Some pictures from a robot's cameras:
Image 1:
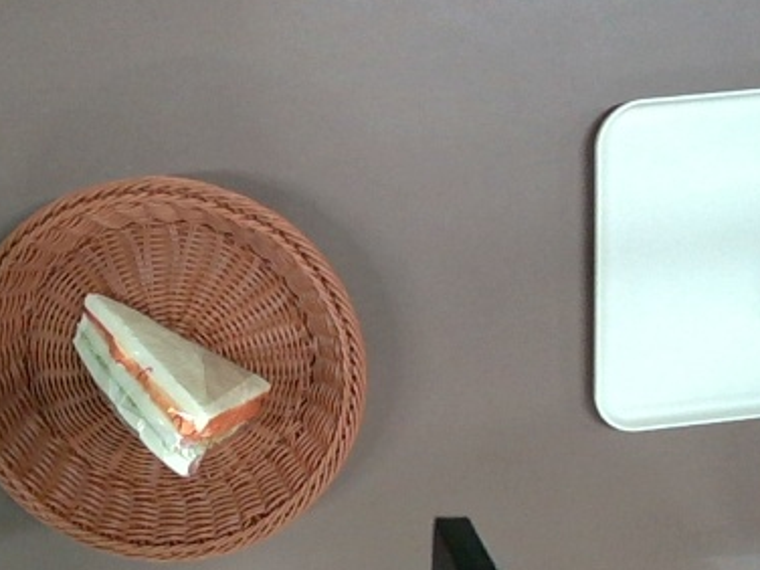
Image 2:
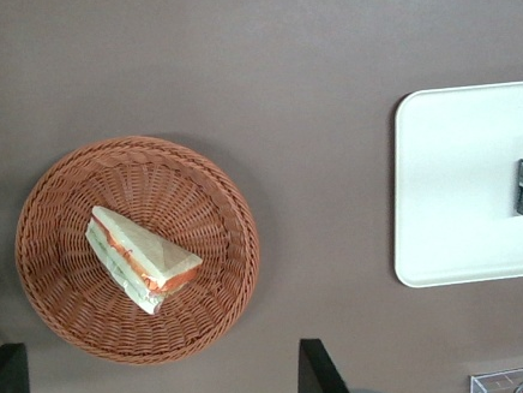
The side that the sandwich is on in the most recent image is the left.
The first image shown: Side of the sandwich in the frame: left.
